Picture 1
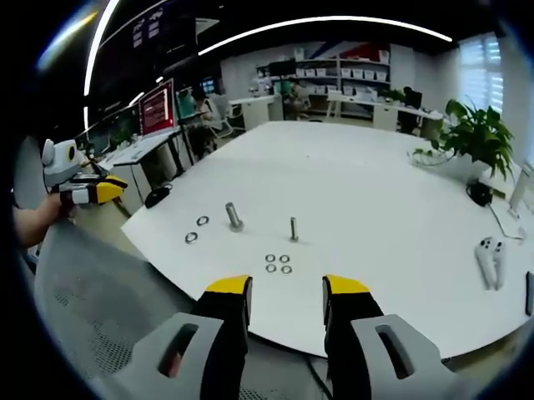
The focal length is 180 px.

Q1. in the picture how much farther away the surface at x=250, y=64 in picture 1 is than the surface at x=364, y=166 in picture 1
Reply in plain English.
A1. The surface at x=250, y=64 in picture 1 sits 395.4 cm further back.

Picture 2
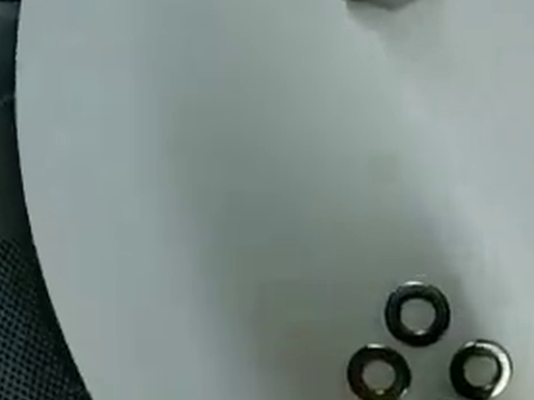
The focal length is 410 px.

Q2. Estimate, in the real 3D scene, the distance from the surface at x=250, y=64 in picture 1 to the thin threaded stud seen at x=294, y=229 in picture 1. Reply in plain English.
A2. It comes to 626.8 cm.

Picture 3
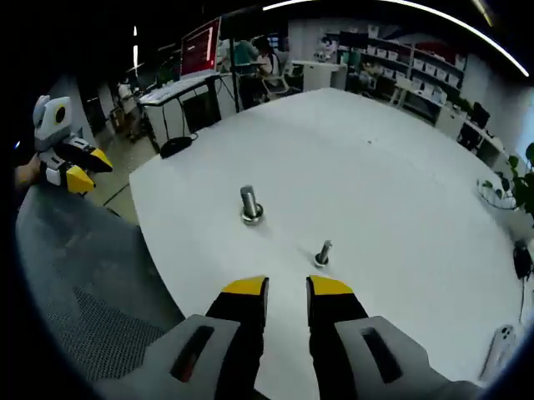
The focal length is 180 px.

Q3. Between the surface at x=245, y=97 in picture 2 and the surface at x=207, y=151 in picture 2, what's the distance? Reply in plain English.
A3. approx 2.2 cm

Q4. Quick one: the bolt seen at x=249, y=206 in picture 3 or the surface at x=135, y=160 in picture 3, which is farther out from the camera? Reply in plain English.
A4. Probably the surface at x=135, y=160 in picture 3.

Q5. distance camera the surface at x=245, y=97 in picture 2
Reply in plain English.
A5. Roughly 14.2 cm.

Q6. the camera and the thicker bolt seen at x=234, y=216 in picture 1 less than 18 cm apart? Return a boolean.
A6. false

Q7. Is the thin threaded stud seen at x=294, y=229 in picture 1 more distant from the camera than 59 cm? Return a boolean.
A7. false

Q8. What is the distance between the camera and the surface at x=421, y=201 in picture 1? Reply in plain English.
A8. I'd estimate 39.3 cm.

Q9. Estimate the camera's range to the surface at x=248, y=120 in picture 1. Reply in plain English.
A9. About 348.7 cm.

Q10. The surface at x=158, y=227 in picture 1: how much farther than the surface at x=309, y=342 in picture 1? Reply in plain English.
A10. I'd say 23.0 cm.

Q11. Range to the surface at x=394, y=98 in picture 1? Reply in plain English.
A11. It's roughly 232.6 cm from the lens.

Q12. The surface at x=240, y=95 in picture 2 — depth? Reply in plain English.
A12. Close to 14.3 cm.

